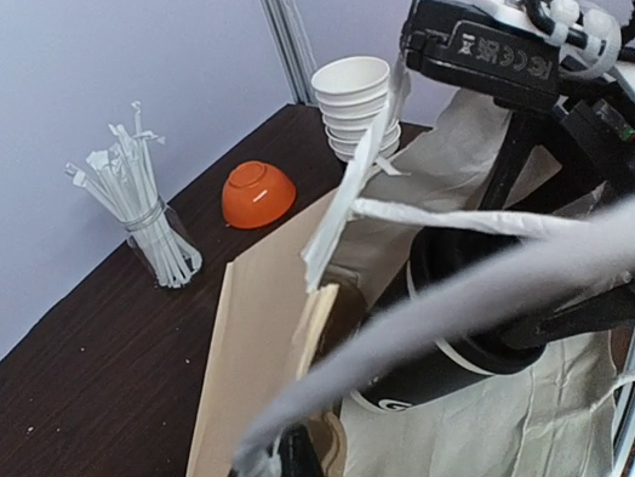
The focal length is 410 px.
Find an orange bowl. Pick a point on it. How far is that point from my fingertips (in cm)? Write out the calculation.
Where the fingertips would meet: at (277, 440), depth ≈ 9.3 cm
Orange bowl: at (259, 194), depth ≈ 57.1 cm
Forward = object depth − fingertip depth = 57.1 − 9.3 = 47.8 cm
Right of the fingertips ≈ -2.0 cm
Down from the fingertips ≈ -10.4 cm
Total distance = √(forward² + right² + down²) = √(47.8² + (-2.0)² + (-10.4)²) = 49.0 cm
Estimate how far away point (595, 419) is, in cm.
24.9
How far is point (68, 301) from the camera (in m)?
0.600
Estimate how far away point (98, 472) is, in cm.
37.1
